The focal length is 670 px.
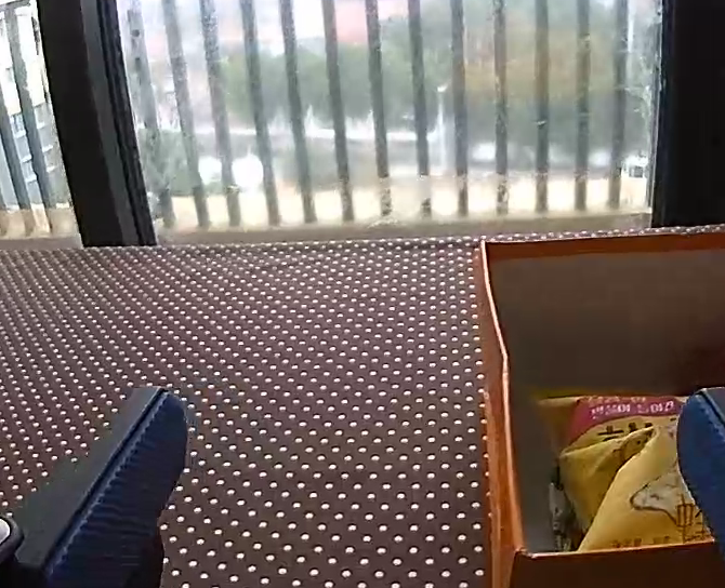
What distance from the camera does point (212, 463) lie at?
16.55 inches

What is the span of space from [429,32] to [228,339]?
1.612 feet

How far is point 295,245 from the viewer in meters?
0.69

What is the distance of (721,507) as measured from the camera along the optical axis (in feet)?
0.30

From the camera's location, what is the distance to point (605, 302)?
1.276 ft

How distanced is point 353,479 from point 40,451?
22.4 centimetres

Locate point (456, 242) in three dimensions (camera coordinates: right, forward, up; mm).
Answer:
(94, 669, 51)

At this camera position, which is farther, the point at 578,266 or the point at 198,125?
the point at 198,125

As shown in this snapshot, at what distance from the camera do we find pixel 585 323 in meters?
0.40

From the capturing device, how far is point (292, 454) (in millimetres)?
424

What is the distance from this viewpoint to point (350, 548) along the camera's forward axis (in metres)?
0.35

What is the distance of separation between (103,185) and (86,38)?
7.98 inches

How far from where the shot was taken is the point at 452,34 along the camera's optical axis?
0.81 metres

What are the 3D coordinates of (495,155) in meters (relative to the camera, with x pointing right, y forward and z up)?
(0.178, 0.882, 0.186)

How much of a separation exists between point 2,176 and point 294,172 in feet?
7.46

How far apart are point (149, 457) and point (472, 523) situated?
296mm

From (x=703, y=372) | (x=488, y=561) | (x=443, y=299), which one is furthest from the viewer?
(x=443, y=299)

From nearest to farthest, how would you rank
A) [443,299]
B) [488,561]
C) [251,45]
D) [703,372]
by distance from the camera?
[488,561] < [703,372] < [443,299] < [251,45]

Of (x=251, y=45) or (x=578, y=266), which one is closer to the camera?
(x=578, y=266)

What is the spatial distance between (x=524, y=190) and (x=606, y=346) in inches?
20.98

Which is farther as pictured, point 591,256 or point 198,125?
point 198,125

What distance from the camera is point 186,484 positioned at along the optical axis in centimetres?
40.5

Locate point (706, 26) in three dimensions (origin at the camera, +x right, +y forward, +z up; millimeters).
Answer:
(388, 648, 299)
